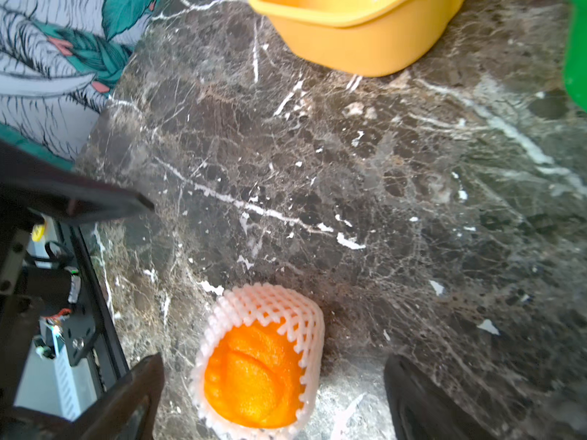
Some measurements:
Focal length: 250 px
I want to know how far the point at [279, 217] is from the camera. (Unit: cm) 21.5 centimetres
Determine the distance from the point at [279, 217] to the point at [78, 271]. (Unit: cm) 34.2 centimetres
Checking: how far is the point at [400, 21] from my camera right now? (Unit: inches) 6.0 inches
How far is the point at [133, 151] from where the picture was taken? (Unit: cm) 36.5 centimetres
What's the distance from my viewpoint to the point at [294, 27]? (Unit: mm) 187 millimetres
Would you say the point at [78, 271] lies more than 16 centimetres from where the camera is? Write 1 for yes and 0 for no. 1
